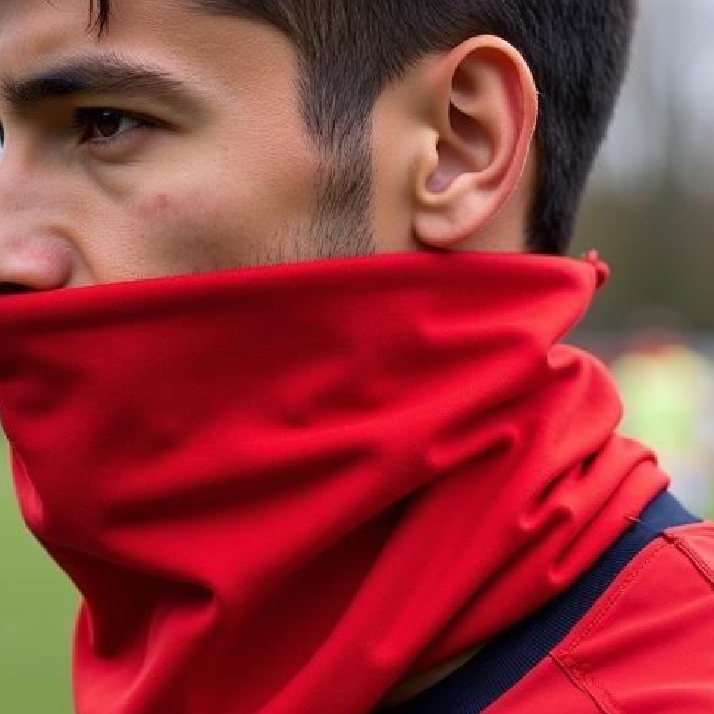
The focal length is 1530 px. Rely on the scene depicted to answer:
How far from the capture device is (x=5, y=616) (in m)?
13.8

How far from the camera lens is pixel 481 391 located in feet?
4.74

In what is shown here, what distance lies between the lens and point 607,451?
154 centimetres

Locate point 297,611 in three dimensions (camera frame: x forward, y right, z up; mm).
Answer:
(1449, -57, -241)

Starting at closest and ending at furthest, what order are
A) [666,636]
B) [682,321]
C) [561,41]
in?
[666,636]
[561,41]
[682,321]

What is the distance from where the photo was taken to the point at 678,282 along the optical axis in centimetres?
4316

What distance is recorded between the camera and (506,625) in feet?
4.70

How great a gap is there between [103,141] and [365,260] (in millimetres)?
285

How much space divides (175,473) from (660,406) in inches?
456

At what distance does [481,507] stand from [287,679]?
9.6 inches

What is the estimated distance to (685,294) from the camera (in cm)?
4292

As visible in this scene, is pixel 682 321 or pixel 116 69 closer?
pixel 116 69

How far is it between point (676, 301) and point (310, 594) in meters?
42.5

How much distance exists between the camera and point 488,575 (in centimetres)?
140

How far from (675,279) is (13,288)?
42.7m

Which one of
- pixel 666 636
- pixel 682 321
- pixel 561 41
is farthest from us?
pixel 682 321

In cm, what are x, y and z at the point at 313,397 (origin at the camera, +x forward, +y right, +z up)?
(144, -4, -4)

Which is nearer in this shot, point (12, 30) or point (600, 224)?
point (12, 30)

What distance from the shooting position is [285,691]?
4.53 ft

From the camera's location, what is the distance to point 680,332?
4240 centimetres

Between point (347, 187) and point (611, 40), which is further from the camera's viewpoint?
point (611, 40)

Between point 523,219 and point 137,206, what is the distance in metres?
0.43

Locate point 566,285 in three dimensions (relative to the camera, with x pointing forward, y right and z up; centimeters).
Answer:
(159, 22, 7)
